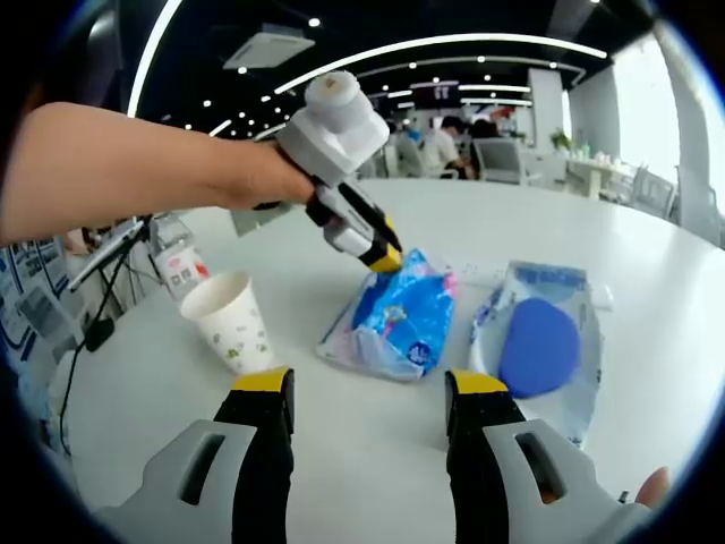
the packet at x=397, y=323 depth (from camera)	0.194 m
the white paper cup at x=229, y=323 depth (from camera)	0.159 m
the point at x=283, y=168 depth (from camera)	0.160 m
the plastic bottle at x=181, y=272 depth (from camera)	0.196 m
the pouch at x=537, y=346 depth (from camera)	0.155 m
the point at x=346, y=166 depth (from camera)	0.157 m
